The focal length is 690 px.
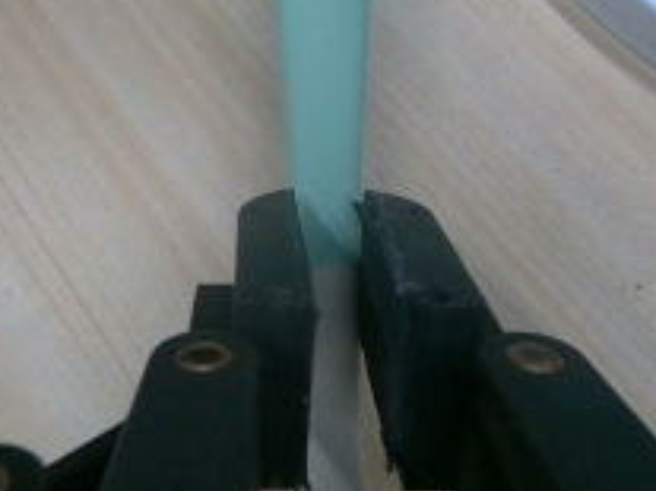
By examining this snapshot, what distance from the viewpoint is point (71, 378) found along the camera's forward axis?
0.13 meters

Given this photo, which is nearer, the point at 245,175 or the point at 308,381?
the point at 308,381

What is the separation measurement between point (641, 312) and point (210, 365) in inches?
3.59

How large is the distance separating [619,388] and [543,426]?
2.86 inches

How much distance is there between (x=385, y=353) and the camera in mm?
82

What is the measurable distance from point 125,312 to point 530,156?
83 mm

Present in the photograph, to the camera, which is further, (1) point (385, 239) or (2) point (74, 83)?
(2) point (74, 83)

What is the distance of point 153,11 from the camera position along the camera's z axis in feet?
0.47

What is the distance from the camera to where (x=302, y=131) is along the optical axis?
0.300 feet

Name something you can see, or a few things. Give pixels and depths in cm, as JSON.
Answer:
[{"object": "teal handle", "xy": [324, 17], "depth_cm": 9.2}]

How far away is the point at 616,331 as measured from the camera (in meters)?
0.13

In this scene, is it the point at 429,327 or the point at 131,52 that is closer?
the point at 429,327

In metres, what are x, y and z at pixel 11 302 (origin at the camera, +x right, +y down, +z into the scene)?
(-0.061, 0.011, 0.129)

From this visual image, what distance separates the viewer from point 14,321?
0.421 ft

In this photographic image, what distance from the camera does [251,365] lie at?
6.8 cm

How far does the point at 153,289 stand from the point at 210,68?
1.86 inches

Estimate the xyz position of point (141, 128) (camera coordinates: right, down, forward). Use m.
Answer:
(-0.038, -0.024, 0.137)

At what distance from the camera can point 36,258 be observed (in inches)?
5.15
